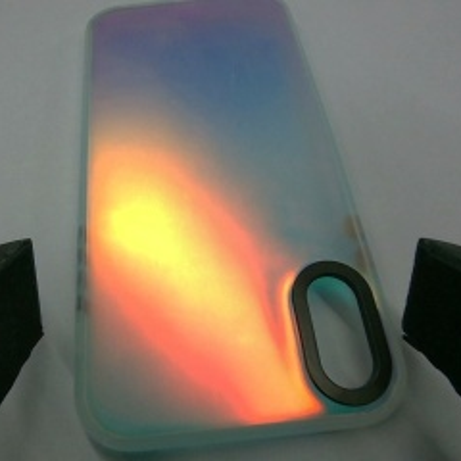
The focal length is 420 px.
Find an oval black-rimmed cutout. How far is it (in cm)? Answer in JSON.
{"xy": [360, 396], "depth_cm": 9.9}
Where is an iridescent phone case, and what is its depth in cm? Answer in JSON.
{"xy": [221, 218], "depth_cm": 12.2}
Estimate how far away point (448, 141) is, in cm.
13.3
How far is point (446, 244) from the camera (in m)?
0.080
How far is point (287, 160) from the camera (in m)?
0.130
